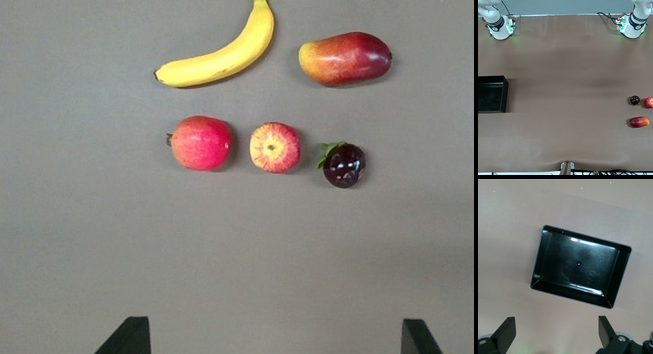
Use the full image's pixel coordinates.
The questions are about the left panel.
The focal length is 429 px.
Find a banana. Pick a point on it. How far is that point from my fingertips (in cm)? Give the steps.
Where the fingertips would meet: at (275, 340), depth ≈ 16.4 cm
Banana: at (223, 53), depth ≈ 58.0 cm
Ahead = object depth − fingertip depth = 58.0 − 16.4 = 41.6 cm
Right of the fingertips ≈ -9.7 cm
Down from the fingertips ≈ -23.4 cm
Total distance = √(ahead² + right² + down²) = √(41.6² + (-9.7)² + (-23.4)²) = 48.7 cm
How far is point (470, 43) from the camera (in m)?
0.591
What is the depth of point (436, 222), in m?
0.619
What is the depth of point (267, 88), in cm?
61.5
